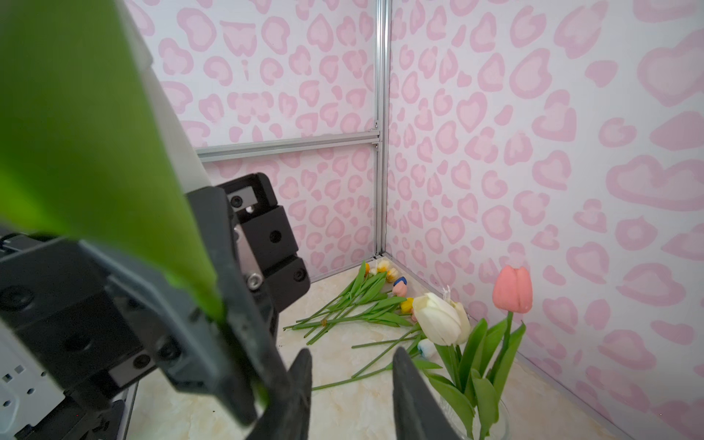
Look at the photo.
1. I'm trying to figure out how much farther back the surface at (421,29) is than the surface at (457,399). Any idea?
Estimated 36.8 cm.
2. I'm trying to figure out how much farther back the surface at (433,271) is than the surface at (613,353). Any idea?
Estimated 33.5 cm.
3. I'm trying to figure out how much farther back the surface at (486,290) is than the surface at (335,404). Any idea?
Estimated 14.0 cm.
4. Quick one: depth of the surface at (486,264)?
Estimated at 58.0 cm.
5. Judging from the image, how far is the surface at (486,290) from the surface at (486,264)?
It comes to 6.5 cm.
